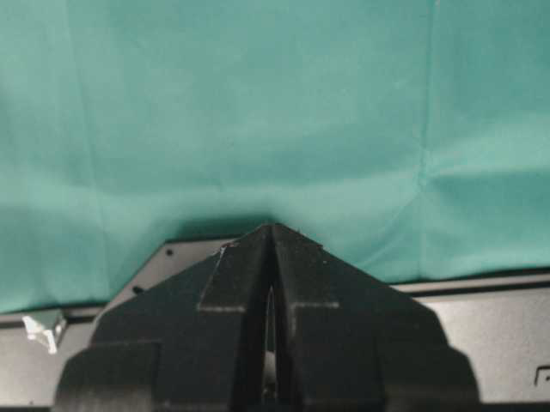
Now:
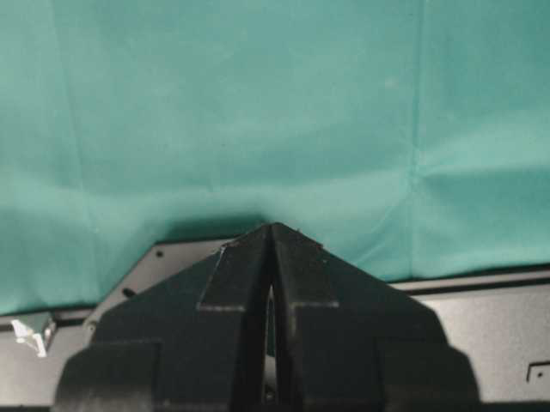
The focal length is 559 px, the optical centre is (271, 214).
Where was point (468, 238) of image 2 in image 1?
[477, 239]
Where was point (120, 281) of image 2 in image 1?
[130, 280]
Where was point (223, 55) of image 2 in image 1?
[233, 56]
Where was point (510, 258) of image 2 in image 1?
[518, 261]
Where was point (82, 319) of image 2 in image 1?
[93, 317]
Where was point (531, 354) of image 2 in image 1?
[539, 358]
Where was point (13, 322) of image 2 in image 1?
[24, 318]
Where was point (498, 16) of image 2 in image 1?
[508, 18]
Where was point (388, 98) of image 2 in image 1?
[397, 99]
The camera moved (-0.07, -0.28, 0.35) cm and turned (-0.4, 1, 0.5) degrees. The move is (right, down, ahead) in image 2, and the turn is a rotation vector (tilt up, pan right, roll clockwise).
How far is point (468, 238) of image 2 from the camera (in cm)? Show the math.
Match in image 1: (477, 239)
Lens distortion: small
With the camera's turn undone = (477, 239) rotated by (0.4, -1, -0.5) degrees = (466, 233)
Disparity in y = 233 - 238 = -5 px, too small to triangulate
Depth ≈ 47.4 cm
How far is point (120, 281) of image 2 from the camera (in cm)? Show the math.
Match in image 1: (130, 280)
Lens distortion: small
With the camera's turn undone = (130, 280) rotated by (0.4, -1, -0.5) degrees = (120, 278)
Disparity in y = 278 - 281 = -3 px, too small to triangulate
Depth ≈ 43.5 cm
